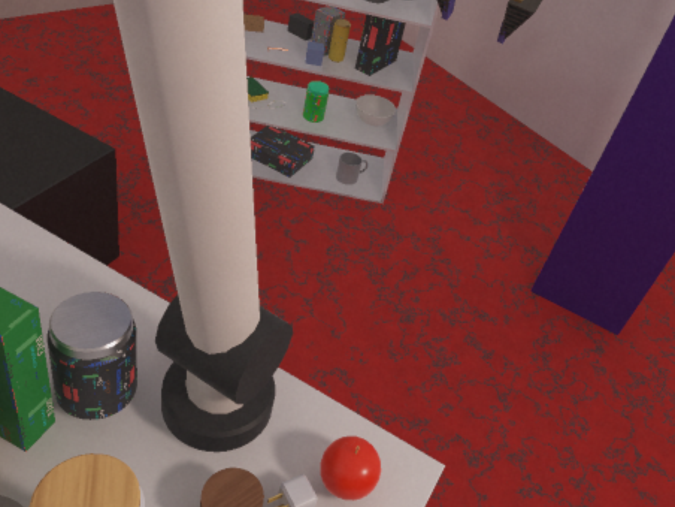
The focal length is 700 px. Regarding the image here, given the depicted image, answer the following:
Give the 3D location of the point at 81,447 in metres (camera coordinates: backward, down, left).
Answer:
(-0.693, 0.188, 0.248)

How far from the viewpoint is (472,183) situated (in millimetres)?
2794

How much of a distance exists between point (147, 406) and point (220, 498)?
0.481 feet

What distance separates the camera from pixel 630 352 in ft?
7.42

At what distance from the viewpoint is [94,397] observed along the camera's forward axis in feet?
2.25

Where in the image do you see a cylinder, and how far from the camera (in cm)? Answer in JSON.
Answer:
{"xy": [232, 504], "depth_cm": 64.1}

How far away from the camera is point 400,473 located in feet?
2.40

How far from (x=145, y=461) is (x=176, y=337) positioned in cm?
14.1

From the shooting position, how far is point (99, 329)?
0.66 m

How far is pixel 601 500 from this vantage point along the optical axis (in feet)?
6.06

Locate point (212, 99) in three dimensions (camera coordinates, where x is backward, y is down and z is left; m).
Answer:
(-0.397, -0.088, 0.071)

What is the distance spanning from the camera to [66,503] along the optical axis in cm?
50.2

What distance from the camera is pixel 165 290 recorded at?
2.10m
